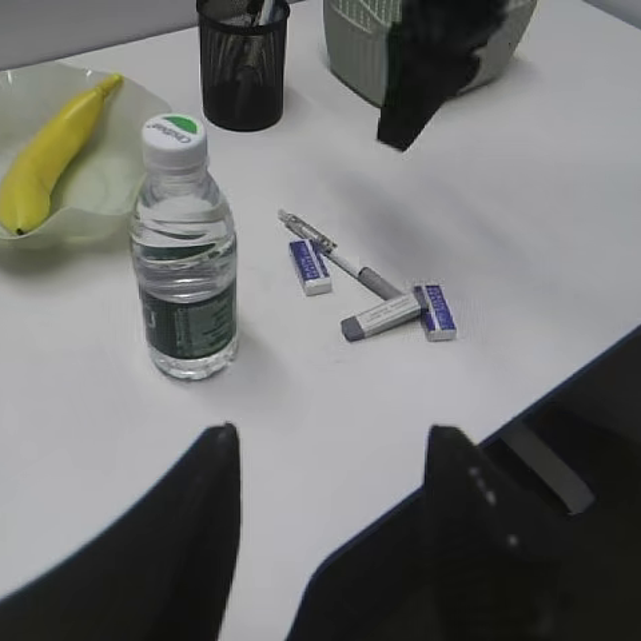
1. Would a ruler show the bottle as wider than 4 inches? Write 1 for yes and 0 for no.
0
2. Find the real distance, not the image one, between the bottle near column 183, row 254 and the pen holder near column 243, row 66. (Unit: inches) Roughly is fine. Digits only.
12
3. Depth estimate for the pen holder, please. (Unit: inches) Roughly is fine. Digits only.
23
